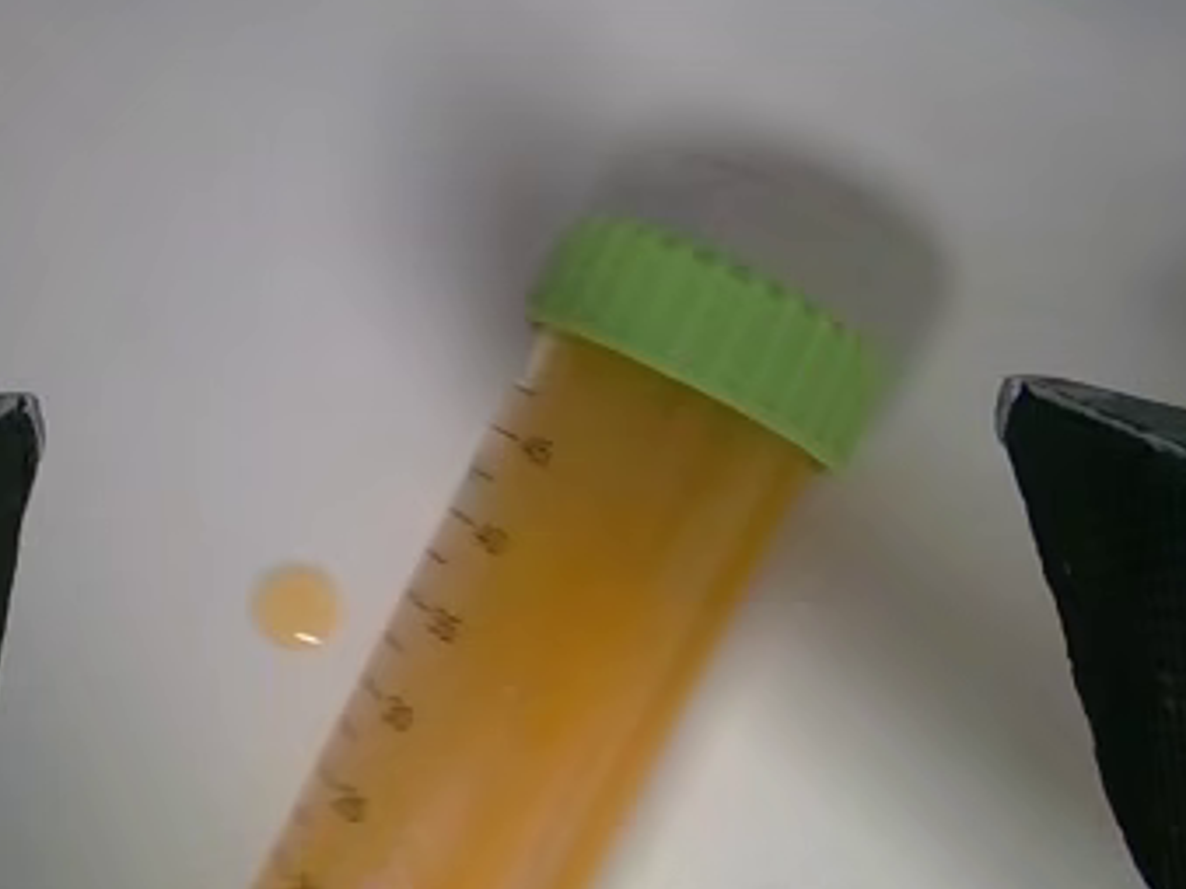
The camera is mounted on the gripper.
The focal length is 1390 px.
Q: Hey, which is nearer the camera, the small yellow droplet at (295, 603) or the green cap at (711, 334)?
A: the green cap
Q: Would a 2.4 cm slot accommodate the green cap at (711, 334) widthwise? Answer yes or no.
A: yes
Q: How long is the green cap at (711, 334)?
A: 3.5 cm
